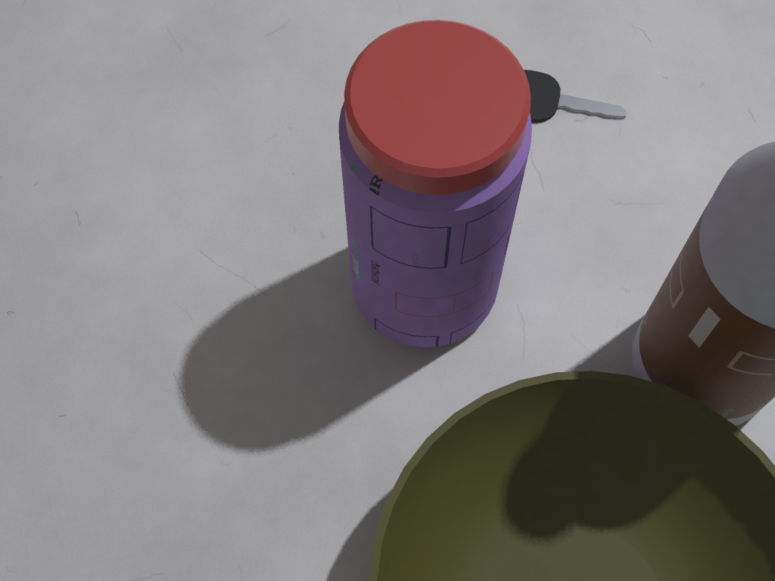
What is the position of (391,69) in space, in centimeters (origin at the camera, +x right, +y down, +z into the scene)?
(0.1, -6.9, 34.1)

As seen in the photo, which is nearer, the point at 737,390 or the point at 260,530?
the point at 737,390

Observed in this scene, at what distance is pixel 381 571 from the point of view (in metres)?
0.379

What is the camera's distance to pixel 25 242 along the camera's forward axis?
481 millimetres

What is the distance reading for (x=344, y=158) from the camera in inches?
13.86

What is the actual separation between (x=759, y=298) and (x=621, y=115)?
18.7 centimetres

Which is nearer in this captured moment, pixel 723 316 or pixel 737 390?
pixel 723 316

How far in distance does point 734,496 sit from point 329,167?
22.4 centimetres

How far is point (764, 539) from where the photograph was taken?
0.399 metres

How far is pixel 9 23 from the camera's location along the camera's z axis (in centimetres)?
52.8

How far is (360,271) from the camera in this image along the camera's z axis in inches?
16.47

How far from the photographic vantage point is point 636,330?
1.519 ft

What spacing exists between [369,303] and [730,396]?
14.3cm

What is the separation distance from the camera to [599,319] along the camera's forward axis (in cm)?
46.5

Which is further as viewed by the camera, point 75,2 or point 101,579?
point 75,2

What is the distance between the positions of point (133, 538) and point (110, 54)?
9.14 inches

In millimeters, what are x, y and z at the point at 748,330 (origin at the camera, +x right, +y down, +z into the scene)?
(118, 13, 354)

